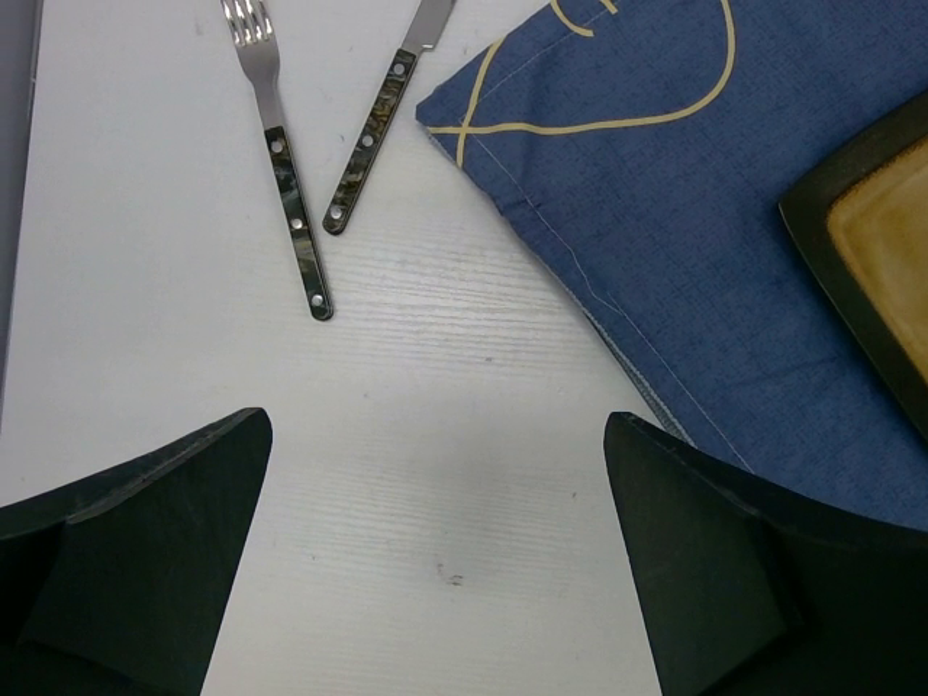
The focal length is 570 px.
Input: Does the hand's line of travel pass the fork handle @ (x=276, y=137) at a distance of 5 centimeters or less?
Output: no
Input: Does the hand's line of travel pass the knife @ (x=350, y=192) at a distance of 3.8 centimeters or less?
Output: no
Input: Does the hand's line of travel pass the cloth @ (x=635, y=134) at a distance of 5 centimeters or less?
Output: no
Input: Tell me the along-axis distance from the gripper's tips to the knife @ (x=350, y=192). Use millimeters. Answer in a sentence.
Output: Along where the gripper points, the separation between its tips and the knife @ (x=350, y=192) is 201 millimeters.
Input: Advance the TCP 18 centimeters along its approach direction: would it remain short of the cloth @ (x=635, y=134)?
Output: yes
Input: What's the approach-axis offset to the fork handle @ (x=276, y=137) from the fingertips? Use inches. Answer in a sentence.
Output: Only counting the approach direction, the fork handle @ (x=276, y=137) is forward of the fingertip plane by 9 inches.
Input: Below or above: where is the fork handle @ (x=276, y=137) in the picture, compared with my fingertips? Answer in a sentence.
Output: The fork handle @ (x=276, y=137) appears above the fingertips in the picture.
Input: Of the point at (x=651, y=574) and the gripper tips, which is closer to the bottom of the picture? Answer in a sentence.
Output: The point at (x=651, y=574) is nearer the bottom of the picture than the gripper tips.
